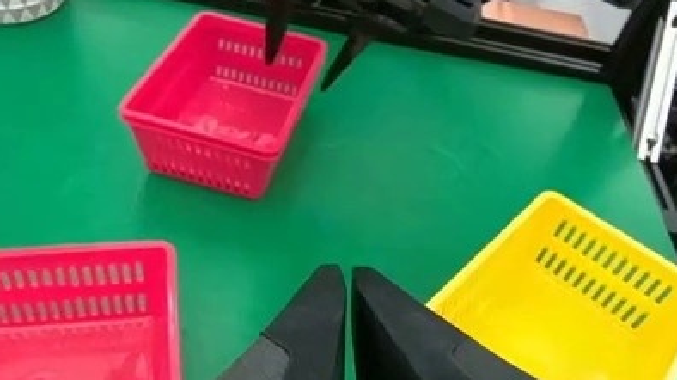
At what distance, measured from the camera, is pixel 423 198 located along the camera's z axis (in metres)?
0.441

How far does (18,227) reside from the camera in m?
0.352

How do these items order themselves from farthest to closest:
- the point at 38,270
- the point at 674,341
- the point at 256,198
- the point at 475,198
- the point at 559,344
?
the point at 475,198, the point at 256,198, the point at 559,344, the point at 674,341, the point at 38,270

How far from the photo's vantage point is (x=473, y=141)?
19.91 inches

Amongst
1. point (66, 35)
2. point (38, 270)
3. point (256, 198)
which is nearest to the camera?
point (38, 270)

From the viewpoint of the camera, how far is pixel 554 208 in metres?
0.378

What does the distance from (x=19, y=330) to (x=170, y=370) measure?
119mm

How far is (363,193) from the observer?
0.434 meters

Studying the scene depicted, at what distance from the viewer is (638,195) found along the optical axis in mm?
489

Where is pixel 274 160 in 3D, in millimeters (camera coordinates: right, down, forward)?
(-44, -19, 370)

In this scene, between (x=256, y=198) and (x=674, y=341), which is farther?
(x=256, y=198)

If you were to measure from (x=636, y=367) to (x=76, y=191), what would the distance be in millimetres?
383

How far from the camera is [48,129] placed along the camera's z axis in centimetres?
42.5

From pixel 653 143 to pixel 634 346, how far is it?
253 millimetres

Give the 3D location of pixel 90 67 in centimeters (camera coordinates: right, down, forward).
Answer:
(-22.7, -11.2, 49.0)

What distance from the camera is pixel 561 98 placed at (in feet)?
1.899

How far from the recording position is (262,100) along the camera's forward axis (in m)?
0.490

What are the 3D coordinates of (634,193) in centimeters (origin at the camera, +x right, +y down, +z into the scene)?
(24.9, 0.3, 49.0)

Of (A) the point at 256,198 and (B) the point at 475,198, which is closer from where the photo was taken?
(A) the point at 256,198

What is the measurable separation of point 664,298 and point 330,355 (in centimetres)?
35.1

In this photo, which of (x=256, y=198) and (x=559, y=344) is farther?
(x=256, y=198)

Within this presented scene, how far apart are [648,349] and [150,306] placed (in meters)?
0.301

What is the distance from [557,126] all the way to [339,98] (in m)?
0.208
